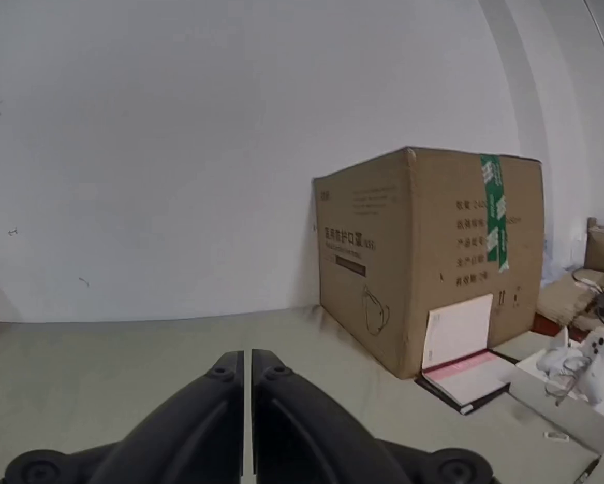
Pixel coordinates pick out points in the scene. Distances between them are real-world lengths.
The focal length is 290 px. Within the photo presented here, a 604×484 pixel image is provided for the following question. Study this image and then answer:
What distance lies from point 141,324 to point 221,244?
1.409 feet

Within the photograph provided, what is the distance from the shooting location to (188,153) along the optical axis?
0.990 m

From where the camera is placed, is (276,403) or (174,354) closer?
(276,403)

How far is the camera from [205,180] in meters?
1.019

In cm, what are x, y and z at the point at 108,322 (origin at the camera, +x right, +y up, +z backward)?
(-72.1, -31.9, -92.4)

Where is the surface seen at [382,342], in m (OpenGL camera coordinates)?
(0.206, -0.244, -0.692)

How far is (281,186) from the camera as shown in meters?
1.105

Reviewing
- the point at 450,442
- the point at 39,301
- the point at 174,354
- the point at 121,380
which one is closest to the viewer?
the point at 450,442

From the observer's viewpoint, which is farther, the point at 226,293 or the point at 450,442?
the point at 226,293

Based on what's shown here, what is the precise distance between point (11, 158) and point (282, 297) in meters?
1.291

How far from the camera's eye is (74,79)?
81.0cm

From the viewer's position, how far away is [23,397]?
388 mm

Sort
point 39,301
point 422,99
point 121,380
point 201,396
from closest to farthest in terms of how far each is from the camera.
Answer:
1. point 201,396
2. point 121,380
3. point 39,301
4. point 422,99

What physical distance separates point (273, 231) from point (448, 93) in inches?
45.40

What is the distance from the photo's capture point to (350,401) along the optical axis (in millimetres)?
532

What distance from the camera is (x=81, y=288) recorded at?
90.5cm

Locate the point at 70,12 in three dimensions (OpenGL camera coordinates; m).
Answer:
(-0.976, 1.051, -0.748)

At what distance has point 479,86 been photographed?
135.5 centimetres

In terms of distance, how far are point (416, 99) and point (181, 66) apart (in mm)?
1052

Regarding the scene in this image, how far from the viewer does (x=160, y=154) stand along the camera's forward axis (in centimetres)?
95.9

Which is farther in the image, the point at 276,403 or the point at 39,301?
the point at 39,301

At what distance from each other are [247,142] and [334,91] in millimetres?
437

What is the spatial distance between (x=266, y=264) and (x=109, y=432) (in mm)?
810
